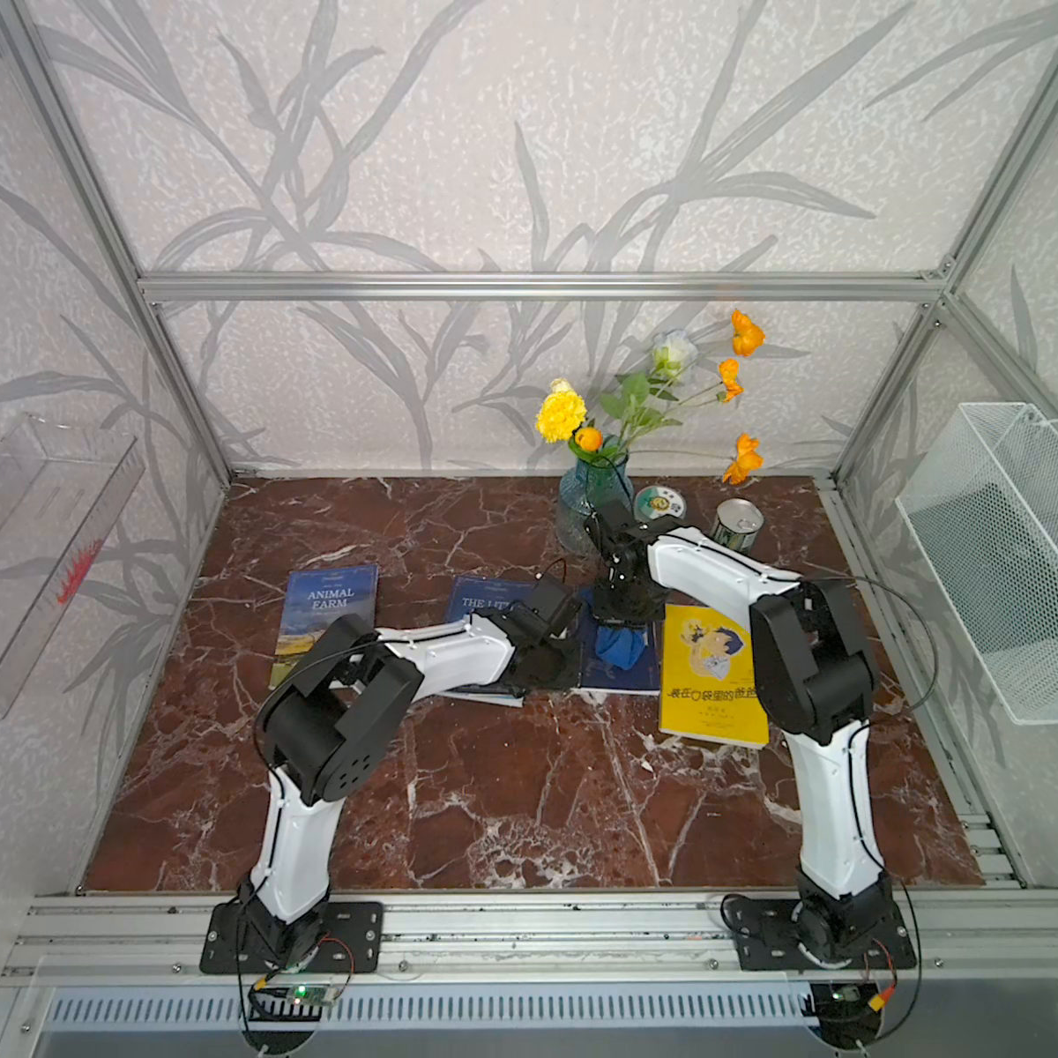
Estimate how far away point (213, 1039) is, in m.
0.702
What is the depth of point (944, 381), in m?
1.004
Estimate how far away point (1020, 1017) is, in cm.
71.3
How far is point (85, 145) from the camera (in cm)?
81.9
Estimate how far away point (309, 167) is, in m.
0.854
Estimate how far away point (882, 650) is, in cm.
100.3
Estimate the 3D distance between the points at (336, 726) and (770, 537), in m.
0.874
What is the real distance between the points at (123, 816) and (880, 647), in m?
1.109
